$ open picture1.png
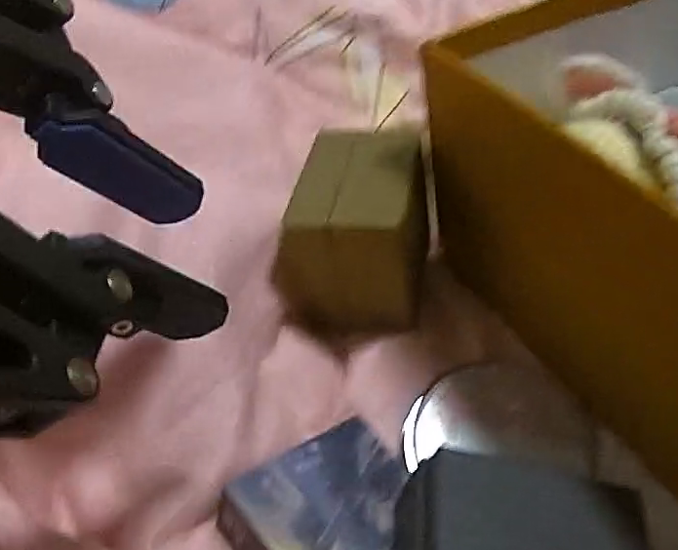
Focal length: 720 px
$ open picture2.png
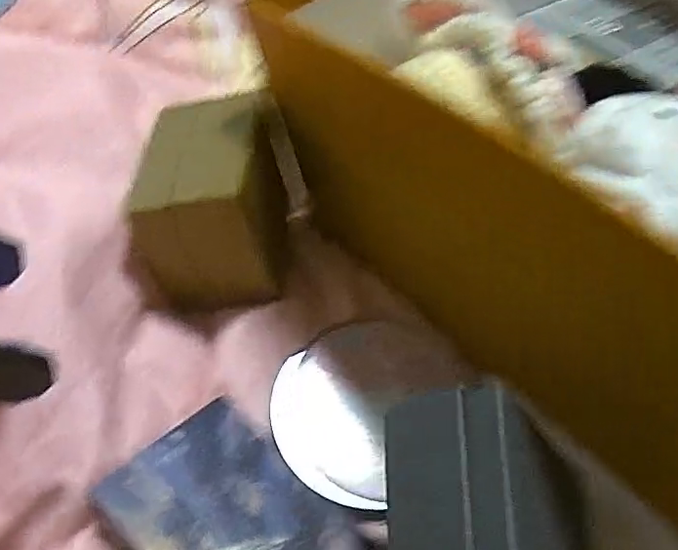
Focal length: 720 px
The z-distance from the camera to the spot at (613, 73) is 0.255m.
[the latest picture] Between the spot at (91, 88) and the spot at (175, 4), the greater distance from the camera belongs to the spot at (175, 4).
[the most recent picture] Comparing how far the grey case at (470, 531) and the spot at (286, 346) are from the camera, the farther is the spot at (286, 346).
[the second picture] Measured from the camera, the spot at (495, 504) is 0.137m away.
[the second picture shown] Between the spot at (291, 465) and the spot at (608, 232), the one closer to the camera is the spot at (608, 232).
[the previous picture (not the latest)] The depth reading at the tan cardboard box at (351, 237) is 0.258m.
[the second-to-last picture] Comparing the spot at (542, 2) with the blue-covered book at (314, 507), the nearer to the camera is the blue-covered book at (314, 507).
